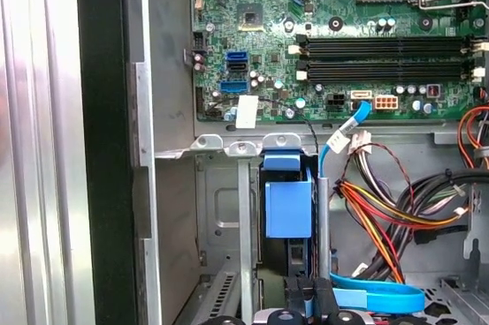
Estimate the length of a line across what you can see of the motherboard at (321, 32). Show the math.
Physical span ≈ 24.2 cm
Opposite edges: (192, 32), (484, 32)
Span in pixels = 484 - 192 = 292 px
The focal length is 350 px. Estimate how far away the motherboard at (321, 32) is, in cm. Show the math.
Distance = focal length · physical span / span in pixels = 350 · 24.2 / 292 = 29.0 cm
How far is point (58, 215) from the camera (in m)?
0.327
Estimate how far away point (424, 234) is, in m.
0.315
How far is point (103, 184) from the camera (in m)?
0.146
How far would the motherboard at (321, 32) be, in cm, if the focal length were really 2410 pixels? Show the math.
Distance = focal length · physical span / span in pixels = 2410 · 24.2 / 292 = 199.7 cm
